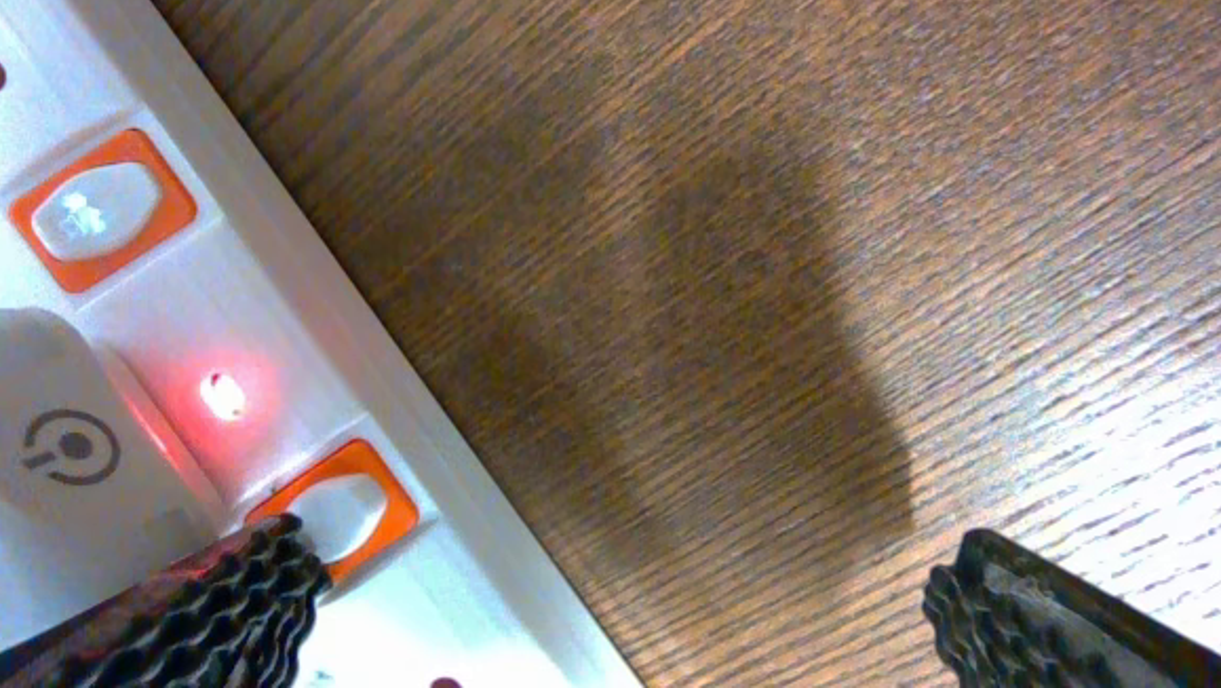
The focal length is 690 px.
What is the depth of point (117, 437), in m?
0.083
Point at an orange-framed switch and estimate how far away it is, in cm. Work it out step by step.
Location: (327, 503)
Edges: (302, 473), (370, 562)
Size in pixels = sqrt((370 - 302)^2 + (562 - 473)^2) = 112 px
Actual size ≈ 1.6 cm
Distance = focal length * actual size / size in pixels = 690 * 1.6 / 112 = 9.9 cm
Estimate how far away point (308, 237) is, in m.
0.113
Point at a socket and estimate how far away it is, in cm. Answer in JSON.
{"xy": [157, 353], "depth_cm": 9.7}
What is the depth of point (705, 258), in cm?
10.7
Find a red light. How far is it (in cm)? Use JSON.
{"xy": [224, 393], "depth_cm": 9.8}
